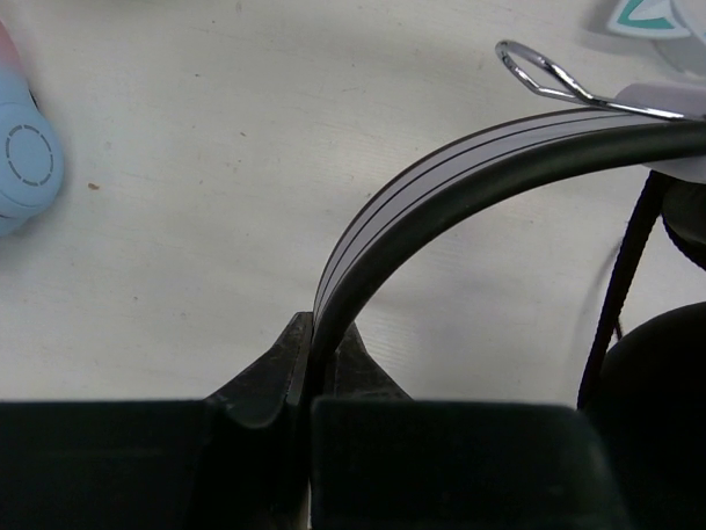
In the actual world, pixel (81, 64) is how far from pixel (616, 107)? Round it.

approx. 0.32 metres

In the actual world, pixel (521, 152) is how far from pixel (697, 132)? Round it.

approx. 0.03 metres

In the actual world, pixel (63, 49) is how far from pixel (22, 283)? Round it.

approx. 0.16 metres

